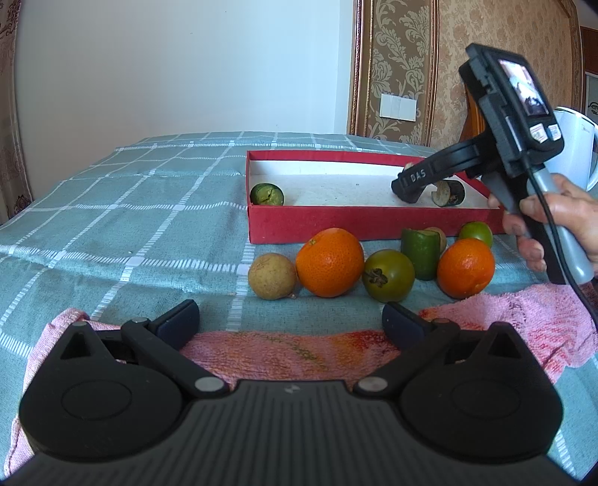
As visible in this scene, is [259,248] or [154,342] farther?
[259,248]

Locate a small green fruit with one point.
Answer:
[475,233]

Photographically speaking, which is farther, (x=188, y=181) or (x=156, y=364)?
(x=188, y=181)

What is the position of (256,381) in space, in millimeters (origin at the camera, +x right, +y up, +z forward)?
(-9, -36, 61)

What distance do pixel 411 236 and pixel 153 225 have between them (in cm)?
22.8

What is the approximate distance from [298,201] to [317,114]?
0.76 m

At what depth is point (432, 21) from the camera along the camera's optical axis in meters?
0.76

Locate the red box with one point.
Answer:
(320, 225)

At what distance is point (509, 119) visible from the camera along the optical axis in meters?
0.14

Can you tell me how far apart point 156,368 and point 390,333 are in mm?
103

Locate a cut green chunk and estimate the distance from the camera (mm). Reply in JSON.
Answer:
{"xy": [419, 253], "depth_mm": 184}

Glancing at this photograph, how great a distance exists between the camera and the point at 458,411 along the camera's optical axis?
4.4cm

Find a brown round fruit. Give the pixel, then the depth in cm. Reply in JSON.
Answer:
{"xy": [273, 276], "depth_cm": 15.8}

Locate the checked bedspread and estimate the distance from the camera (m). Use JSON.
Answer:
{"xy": [112, 232], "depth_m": 0.229}

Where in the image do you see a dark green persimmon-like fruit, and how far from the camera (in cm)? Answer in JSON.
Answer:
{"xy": [389, 276], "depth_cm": 15.6}

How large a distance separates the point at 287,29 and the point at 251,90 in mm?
257

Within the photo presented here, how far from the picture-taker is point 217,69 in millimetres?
769

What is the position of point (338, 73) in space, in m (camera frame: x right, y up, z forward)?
(0.170, 0.591, 0.875)

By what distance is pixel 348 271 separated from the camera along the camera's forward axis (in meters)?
0.15

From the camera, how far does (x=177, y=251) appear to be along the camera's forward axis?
20.8cm

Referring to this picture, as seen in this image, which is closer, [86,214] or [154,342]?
[154,342]

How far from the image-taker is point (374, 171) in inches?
15.55

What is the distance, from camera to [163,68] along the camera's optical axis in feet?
2.35
